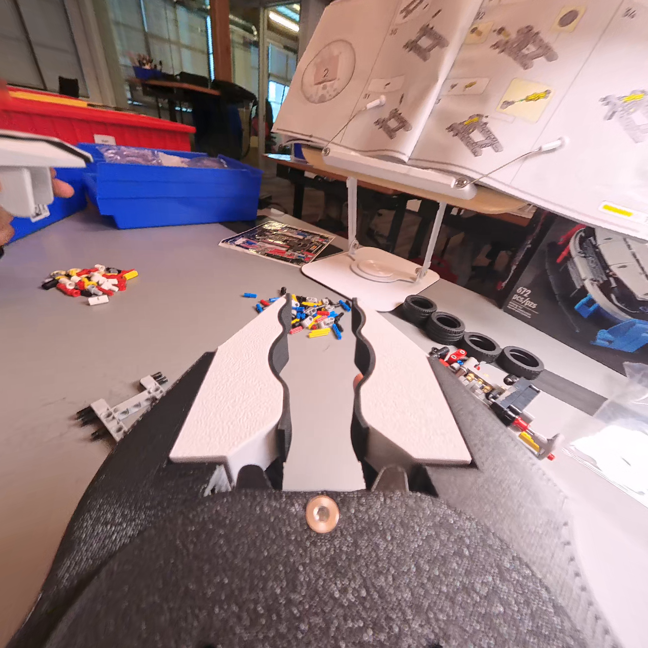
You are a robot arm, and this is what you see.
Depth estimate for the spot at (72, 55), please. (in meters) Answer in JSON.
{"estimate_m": 4.988}
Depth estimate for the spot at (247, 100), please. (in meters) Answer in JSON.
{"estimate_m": 2.917}
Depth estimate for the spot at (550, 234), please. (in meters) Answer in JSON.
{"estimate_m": 0.363}
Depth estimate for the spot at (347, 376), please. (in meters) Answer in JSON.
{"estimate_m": 0.263}
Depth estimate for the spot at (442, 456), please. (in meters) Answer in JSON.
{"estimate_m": 0.063}
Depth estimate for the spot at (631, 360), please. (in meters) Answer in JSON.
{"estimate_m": 0.325}
